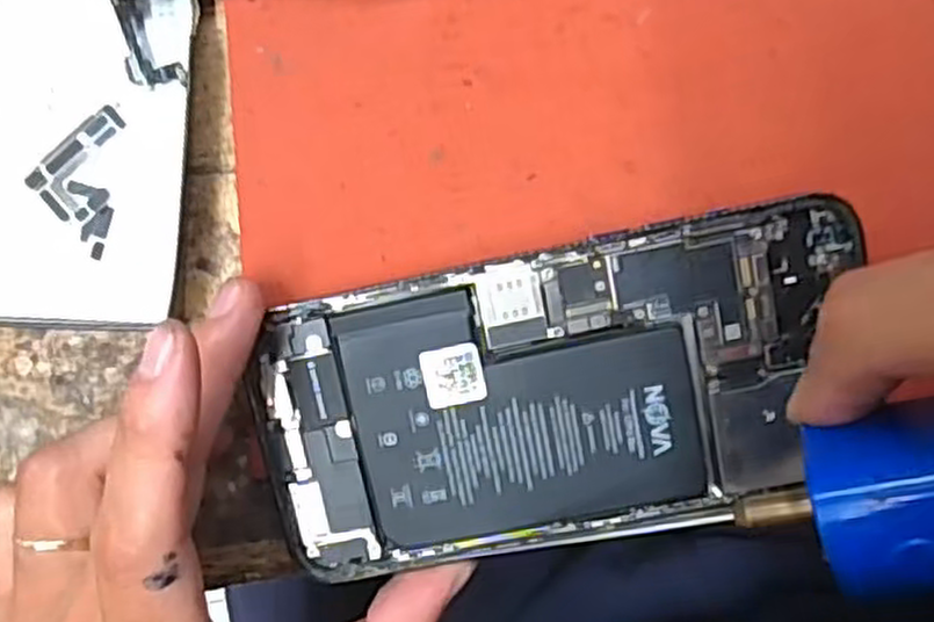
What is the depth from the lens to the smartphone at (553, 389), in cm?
23.0
